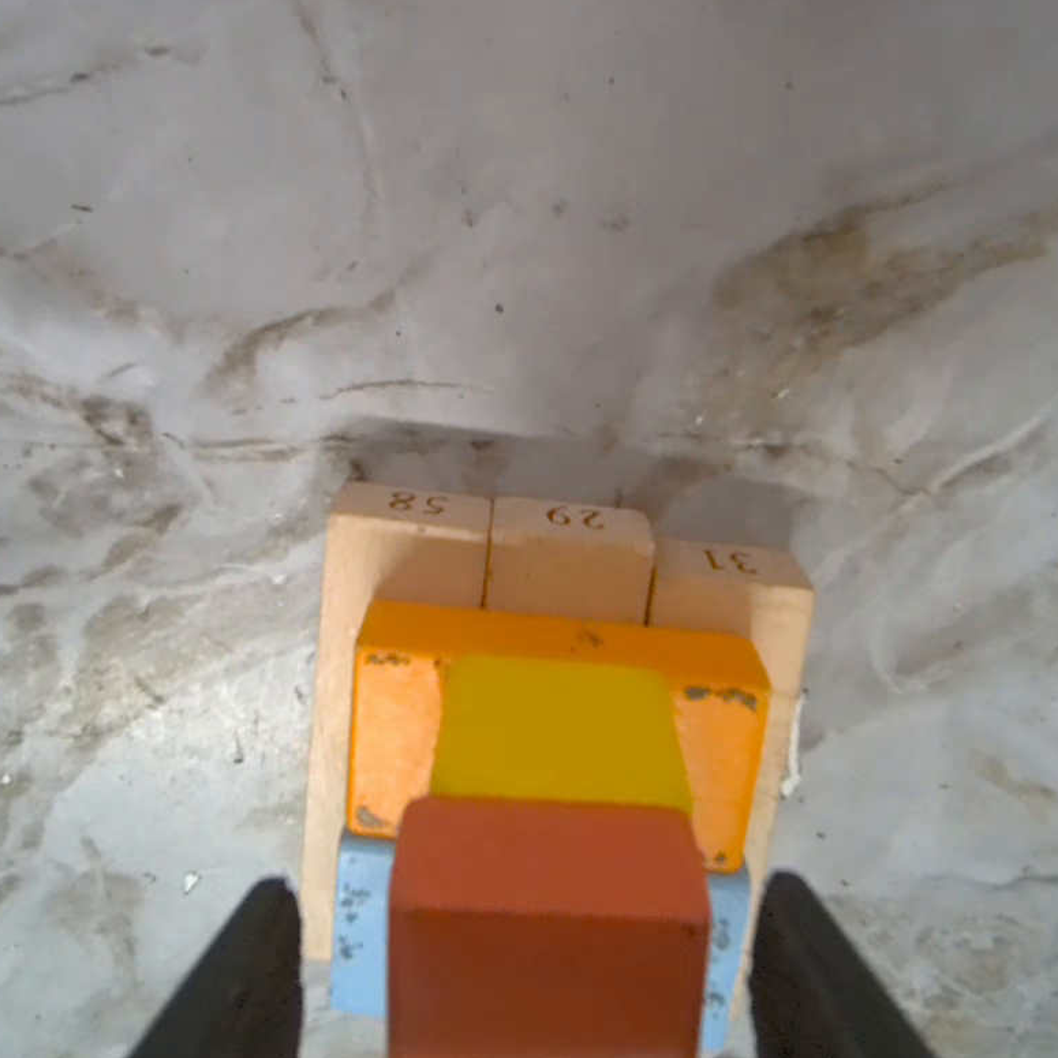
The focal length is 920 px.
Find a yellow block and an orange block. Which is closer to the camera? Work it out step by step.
Yellow block: at (553, 731), depth ≈ 11.0 cm
Orange block: at (553, 912), depth ≈ 8.3 cm
Depths: 8.3 < 11.0
Closer: orange block
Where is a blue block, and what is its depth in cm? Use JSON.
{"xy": [362, 878], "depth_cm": 13.2}
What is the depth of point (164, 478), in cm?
15.0
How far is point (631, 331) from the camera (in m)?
0.144
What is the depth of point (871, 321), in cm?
14.3
